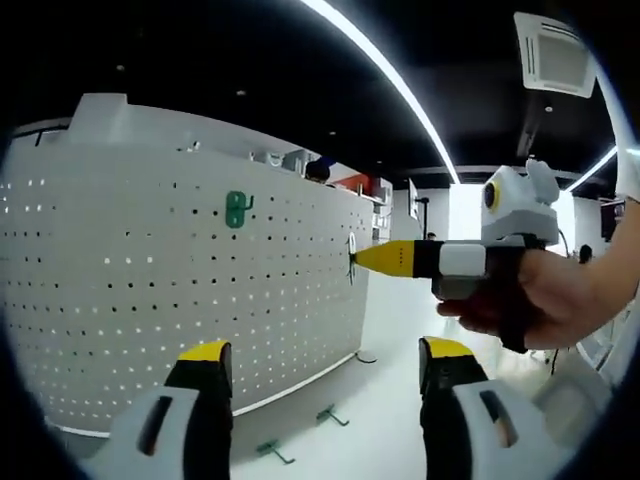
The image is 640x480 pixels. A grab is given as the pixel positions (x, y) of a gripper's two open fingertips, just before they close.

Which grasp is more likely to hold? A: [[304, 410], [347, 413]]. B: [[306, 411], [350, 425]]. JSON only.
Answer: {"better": "B", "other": "slips"}

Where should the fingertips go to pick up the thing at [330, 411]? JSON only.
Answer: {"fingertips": [[325, 401], [328, 423]]}

